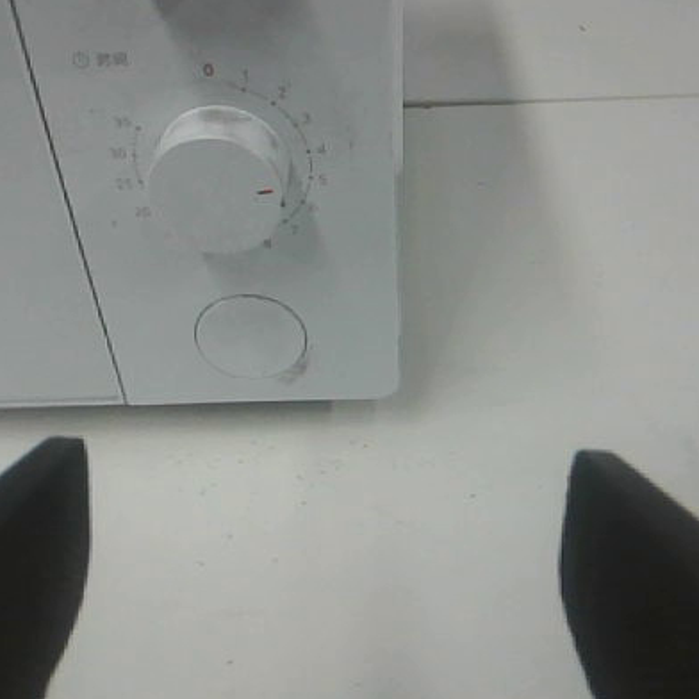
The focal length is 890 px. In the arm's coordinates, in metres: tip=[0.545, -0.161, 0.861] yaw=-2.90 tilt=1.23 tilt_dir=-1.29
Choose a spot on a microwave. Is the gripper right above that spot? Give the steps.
Microwave: pixel (82, 118)
Going straight down, the gripper lands: below the picture
Gap right in the picture ≈ -0.067 m
Gap up in the picture ≈ 0.137 m
Picture right, in the arm's axes = (cos(yaw), sin(yaw)) = (cos(-2.90), sin(-2.90)) = (-0.971, -0.239)
Picture up, in the arm's axes = (-sin(yaw), cos(yaw)) = (0.239, -0.971)
Move = gap right × picture right + gap up × picture up = -0.067 × (-0.971, -0.239) + 0.137 × (0.239, -0.971) = (0.098, -0.117) m
Goal = tip + move = (0.545, -0.161) + (0.098, -0.117) = (0.643, -0.278) m
Length of the move = √(0.098² + (-0.117)²) = 0.153 m
Lined up (within 0.02 m)? 0.153 ≥ 0.02, so no
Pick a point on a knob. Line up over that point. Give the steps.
Knob: pixel (218, 180)
Going straight down, the gripper lands: below the picture
Gap right in the picture ≈ -0.031 m
Gap up in the picture ≈ 0.119 m
Picture right, in the arm's axes = (cos(yaw), sin(yaw)) = (cos(-2.90), sin(-2.90)) = (-0.971, -0.239)
Picture up, in the arm's axes = (-sin(yaw), cos(yaw)) = (0.239, -0.971)
Move = gap right × picture right + gap up × picture up = -0.031 × (-0.971, -0.239) + 0.119 × (0.239, -0.971) = (0.059, -0.108) m
Goal = tip + move = (0.545, -0.161) + (0.059, -0.108) = (0.604, -0.269) m
Length of the move = √(0.059² + (-0.108)²) = 0.123 m
Lined up to begin with (within 0.02 m)? 0.123 ≥ 0.02, so no
